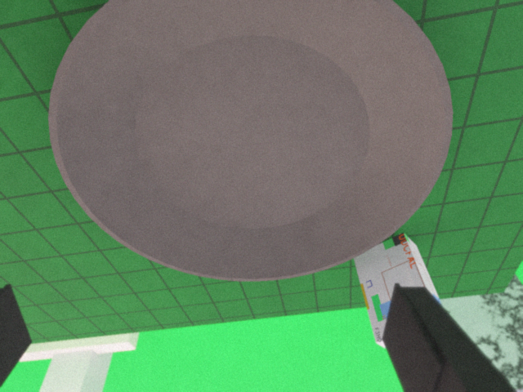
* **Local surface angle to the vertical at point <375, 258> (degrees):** 0°
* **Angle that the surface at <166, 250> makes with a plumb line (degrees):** 53°
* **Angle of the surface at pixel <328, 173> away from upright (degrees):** 90°
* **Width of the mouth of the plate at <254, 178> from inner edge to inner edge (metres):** 0.191 m
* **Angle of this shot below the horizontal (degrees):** 46°
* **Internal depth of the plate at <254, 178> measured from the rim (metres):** 0.021 m
